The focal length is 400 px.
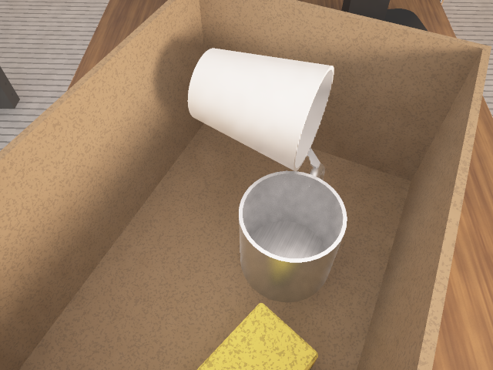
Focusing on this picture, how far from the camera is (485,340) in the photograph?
1.115 feet

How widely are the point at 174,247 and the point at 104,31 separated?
40.2 cm

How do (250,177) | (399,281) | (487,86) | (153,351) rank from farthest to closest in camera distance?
(487,86) → (250,177) → (153,351) → (399,281)

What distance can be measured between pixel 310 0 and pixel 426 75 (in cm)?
39.4

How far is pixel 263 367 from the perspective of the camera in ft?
0.971

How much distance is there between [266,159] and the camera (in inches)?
17.96

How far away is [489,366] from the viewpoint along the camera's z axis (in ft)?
1.074

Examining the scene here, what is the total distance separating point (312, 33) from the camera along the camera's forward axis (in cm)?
35.6

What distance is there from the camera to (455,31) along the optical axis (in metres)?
1.774

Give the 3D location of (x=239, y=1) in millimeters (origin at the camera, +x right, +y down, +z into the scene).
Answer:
(-6, -167, 364)

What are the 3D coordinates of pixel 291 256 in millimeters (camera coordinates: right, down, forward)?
(43, 68, 380)

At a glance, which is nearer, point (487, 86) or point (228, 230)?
point (228, 230)

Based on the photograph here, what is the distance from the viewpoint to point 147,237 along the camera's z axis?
39.8 centimetres

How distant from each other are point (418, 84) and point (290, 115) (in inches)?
5.38

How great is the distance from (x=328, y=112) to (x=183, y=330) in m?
0.254

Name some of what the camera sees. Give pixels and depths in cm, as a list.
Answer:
- cup (262,101): 29.8 cm

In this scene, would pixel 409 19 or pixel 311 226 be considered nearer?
pixel 311 226

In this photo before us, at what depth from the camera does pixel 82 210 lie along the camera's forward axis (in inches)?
12.95
